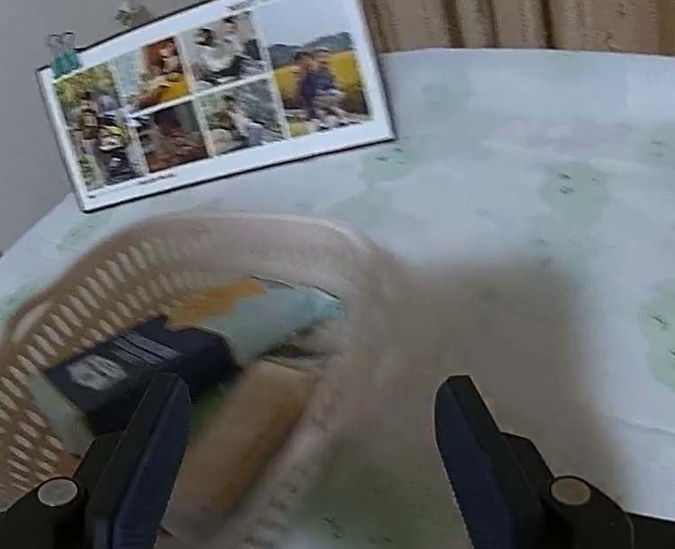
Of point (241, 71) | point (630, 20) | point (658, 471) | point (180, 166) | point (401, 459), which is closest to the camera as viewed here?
point (658, 471)

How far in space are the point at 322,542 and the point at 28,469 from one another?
5.32 inches

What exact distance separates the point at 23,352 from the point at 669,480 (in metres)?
0.282

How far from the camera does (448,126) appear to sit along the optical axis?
395 mm

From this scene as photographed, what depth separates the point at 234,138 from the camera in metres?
0.416

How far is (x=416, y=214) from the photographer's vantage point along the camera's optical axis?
1.075 ft

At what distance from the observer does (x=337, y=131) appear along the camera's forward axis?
403mm

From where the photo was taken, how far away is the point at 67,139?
43.3 centimetres

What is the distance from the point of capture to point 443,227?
1.021ft

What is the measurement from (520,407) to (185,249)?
0.175 metres

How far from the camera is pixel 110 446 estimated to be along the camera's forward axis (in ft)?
0.291

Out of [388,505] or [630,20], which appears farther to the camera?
[630,20]

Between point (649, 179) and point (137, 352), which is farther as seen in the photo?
point (649, 179)

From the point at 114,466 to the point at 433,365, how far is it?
0.179m

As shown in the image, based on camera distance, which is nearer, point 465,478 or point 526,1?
point 465,478

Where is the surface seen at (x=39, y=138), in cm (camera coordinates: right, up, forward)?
(-53.8, 24.2, 85.2)

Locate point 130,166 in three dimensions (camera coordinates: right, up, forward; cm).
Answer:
(-17.8, 9.2, 43.8)

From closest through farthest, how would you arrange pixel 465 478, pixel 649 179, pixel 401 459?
pixel 465 478 → pixel 401 459 → pixel 649 179

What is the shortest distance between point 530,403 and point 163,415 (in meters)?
0.163

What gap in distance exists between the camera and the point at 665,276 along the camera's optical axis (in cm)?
23.5

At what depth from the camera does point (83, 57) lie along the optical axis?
0.400m

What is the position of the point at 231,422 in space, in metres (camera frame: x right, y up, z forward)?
(-0.033, -0.047, 0.164)

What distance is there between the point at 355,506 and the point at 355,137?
0.929 ft
